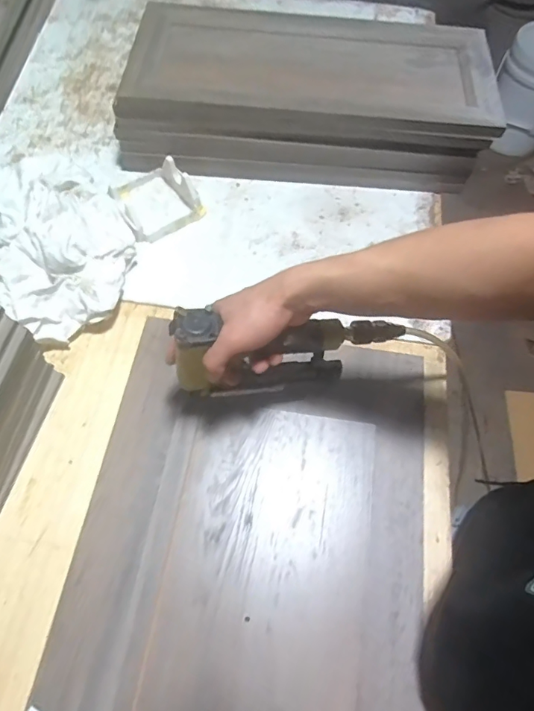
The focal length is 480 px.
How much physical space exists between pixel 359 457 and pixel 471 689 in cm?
23.2

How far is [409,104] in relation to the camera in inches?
26.42

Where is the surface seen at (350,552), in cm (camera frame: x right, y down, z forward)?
(8.7, 20.8, 50.9)

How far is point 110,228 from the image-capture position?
670mm

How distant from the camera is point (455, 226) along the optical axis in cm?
37.7

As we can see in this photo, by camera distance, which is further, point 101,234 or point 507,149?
point 507,149

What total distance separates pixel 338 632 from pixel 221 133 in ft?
2.15

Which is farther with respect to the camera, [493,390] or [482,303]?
[493,390]

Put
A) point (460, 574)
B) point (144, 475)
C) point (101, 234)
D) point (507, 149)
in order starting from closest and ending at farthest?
point (460, 574) → point (144, 475) → point (101, 234) → point (507, 149)

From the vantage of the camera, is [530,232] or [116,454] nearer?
[530,232]

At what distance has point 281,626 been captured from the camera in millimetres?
474

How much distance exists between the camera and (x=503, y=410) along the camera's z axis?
1.48 meters

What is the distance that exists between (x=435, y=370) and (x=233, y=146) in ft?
1.44

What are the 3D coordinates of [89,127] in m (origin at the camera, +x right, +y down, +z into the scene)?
(-0.299, -0.385, 0.815)

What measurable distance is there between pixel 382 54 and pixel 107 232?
0.49m

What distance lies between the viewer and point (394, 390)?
60.3 cm

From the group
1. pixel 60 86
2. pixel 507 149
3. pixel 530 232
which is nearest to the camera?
pixel 530 232

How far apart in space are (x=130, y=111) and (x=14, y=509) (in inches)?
21.41

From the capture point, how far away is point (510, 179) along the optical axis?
1998 mm

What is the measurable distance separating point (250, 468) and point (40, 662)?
272 mm

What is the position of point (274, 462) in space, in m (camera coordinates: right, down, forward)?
(0.008, 0.120, 0.543)

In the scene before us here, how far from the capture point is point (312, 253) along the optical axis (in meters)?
0.71

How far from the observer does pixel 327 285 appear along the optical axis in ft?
1.35
